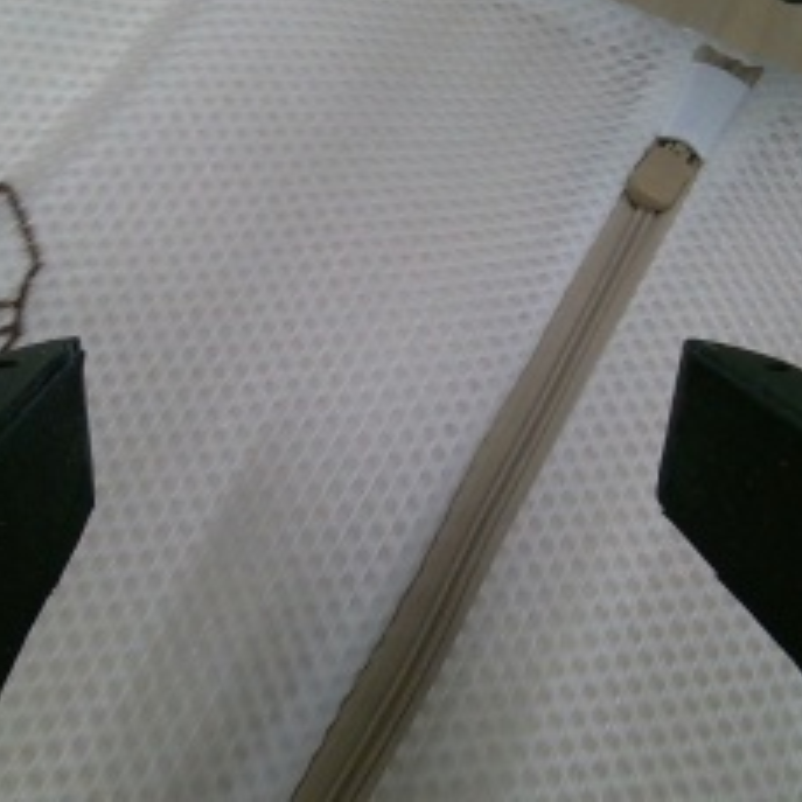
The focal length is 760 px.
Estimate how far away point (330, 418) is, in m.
0.147
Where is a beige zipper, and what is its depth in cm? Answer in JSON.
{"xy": [393, 681], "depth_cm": 13.2}
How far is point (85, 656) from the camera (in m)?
0.130
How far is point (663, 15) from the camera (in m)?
0.195
